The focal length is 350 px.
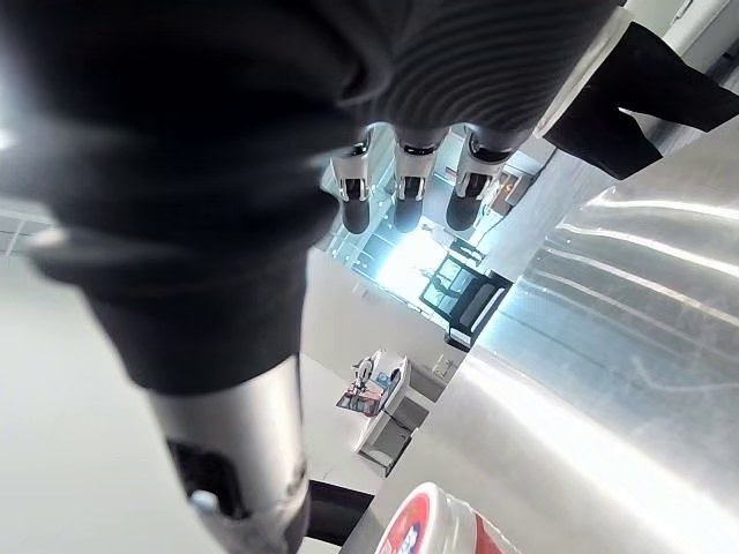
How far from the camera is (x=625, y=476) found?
179 mm

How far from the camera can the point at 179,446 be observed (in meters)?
0.064

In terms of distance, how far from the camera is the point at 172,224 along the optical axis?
0.049 m

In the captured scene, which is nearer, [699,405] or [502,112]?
[502,112]

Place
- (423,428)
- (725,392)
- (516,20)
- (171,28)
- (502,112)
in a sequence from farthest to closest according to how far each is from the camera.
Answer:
(423,428) → (725,392) → (502,112) → (516,20) → (171,28)

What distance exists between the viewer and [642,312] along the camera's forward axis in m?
0.225

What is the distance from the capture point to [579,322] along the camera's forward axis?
290 mm

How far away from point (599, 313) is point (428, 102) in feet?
0.857

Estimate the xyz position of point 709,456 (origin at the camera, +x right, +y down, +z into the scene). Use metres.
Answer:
(0.148, 0.071, 0.144)

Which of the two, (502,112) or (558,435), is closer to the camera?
(502,112)

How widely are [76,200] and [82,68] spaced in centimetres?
1.7

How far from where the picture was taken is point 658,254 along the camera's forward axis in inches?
9.32

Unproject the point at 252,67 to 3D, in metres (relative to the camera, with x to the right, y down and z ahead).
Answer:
(-0.013, -0.027, 0.043)

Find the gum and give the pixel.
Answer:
(433, 525)

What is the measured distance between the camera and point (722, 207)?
20.3 cm

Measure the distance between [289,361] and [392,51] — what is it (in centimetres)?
5.7

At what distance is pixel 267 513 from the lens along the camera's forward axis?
0.070 m

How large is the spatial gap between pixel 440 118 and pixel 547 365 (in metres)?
0.285
